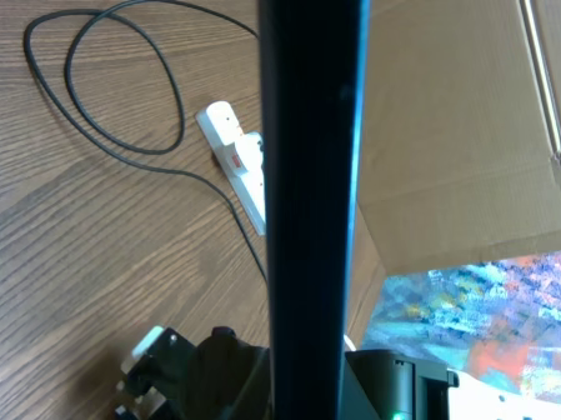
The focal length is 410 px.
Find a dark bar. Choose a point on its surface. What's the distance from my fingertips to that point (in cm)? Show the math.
Where the fingertips would meet: at (304, 369), depth ≈ 9.5 cm
Dark bar: at (311, 31), depth ≈ 4.2 cm
Forward = object depth − fingertip depth = 4.2 − 9.5 = -5.3 cm
Right of the fingertips ≈ 0.1 cm
Down from the fingertips ≈ -5.4 cm
Distance = √(forward² + right² + down²) = √((-5.3)² + 0.1² + (-5.4)²) = 7.6 cm
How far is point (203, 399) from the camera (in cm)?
25.2
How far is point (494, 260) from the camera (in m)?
0.936
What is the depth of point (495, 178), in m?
0.853
